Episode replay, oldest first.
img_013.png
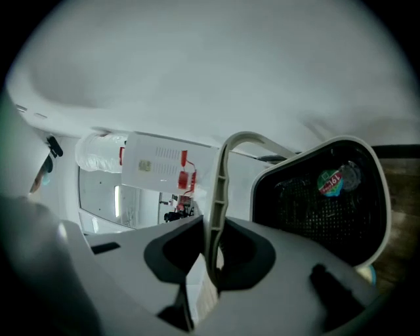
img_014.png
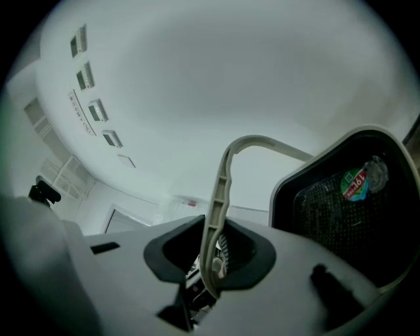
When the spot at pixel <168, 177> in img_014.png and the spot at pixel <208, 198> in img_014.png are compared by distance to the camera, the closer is the spot at pixel <168, 177> in img_014.png.
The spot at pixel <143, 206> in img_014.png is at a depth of 46.8 in.
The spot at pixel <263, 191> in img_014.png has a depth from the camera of 17.0 in.
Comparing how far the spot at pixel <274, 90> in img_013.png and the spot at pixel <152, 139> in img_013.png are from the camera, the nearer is the spot at pixel <274, 90> in img_013.png.
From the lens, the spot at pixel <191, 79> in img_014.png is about 6.1 in away.
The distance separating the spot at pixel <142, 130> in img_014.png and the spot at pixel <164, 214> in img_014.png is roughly 20.6 in.
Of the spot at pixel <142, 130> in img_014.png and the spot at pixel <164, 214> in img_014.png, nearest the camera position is the spot at pixel <142, 130> in img_014.png.
